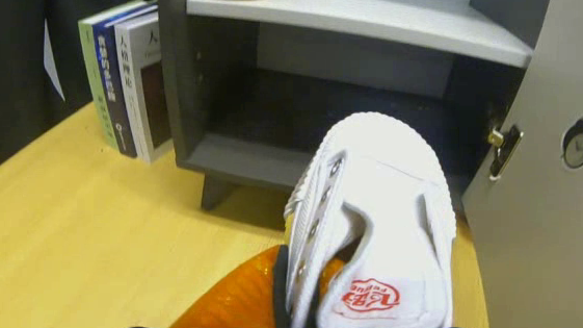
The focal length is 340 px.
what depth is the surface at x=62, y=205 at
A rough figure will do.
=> It's about 43 centimetres away.
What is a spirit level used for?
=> Checking whether a surface is level or plumb.
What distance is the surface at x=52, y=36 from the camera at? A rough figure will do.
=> Close to 73 centimetres.
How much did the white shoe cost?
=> The photo can't tell that.
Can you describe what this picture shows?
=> A white shoe is held up by an orange gripper in front of an open, empty grey cabinet on a yellowish wooden surface, with some books beside it.
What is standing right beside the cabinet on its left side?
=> A few upright books are standing next to the cabinet.
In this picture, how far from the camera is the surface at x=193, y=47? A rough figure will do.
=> Maybe 32 centimetres.
